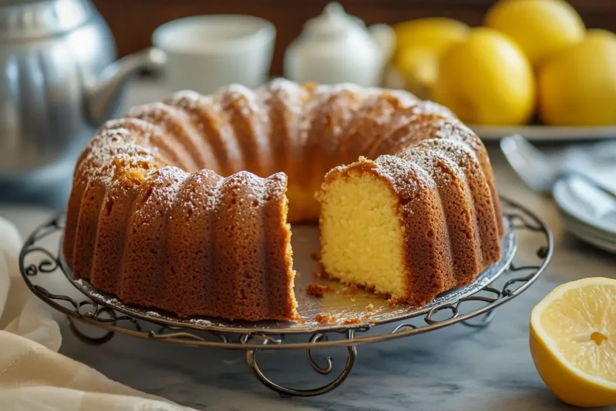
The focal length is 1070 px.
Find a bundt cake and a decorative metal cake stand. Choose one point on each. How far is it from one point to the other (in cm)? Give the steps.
Bundt cake: at (238, 212), depth ≈ 55.2 cm
Decorative metal cake stand: at (333, 305), depth ≈ 57.7 cm
Gap across the image ≈ 7.1 cm
Depth gap = 57.7 - 55.2 = 2.5 cm
Straight-line distance = sqrt(gap across the image^2 + depth gap^2) = sqrt(7.1^2 + 2.5^2) = 7.5 cm
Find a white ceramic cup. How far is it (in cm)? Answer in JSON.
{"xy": [216, 51], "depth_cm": 84.9}
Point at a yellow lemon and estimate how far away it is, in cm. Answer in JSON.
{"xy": [486, 80], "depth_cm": 78.7}
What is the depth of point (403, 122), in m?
0.660
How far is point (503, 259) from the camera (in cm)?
60.5
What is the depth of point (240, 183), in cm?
56.2
